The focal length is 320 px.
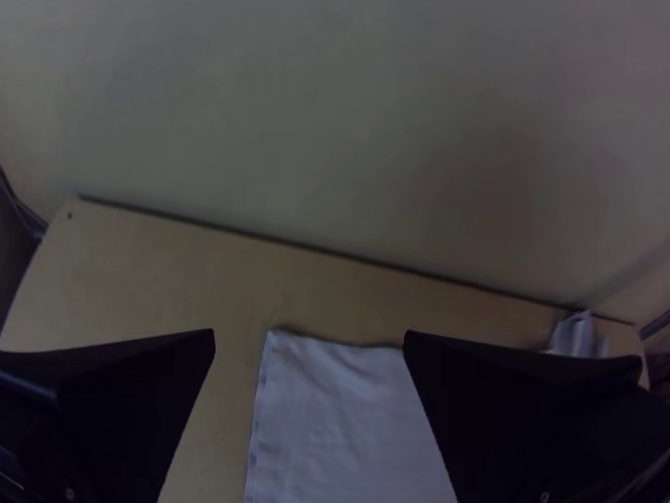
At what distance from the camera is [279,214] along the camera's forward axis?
0.354m

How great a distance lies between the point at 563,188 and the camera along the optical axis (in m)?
0.289

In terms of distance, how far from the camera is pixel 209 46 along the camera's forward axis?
0.655ft

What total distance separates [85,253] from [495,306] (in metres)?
0.542

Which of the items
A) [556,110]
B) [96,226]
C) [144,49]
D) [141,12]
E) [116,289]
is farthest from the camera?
[96,226]

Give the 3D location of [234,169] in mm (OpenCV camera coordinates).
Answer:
(-99, -83, 302)

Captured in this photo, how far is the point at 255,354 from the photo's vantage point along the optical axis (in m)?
0.289

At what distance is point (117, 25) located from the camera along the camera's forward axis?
0.169 metres

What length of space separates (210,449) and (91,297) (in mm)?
194

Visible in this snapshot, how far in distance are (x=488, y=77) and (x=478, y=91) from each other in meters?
0.016

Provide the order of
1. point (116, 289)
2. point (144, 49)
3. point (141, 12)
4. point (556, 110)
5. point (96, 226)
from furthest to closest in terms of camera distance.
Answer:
point (96, 226)
point (116, 289)
point (556, 110)
point (144, 49)
point (141, 12)

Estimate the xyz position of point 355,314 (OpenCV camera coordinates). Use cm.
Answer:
(2.2, 6.8, 34.6)

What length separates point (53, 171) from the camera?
0.289 m

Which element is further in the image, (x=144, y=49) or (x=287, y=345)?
(x=287, y=345)

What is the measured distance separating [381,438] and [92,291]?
33.3cm

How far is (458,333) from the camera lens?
1.250ft

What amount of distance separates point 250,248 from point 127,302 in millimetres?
149

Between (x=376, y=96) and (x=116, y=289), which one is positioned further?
(x=116, y=289)

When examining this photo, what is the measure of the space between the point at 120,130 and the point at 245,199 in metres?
0.158

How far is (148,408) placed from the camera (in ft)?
0.189

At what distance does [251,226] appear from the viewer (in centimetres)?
37.1

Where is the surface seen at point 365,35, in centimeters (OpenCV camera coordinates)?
(2.5, -15.7, 19.7)

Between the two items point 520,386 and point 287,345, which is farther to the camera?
point 287,345
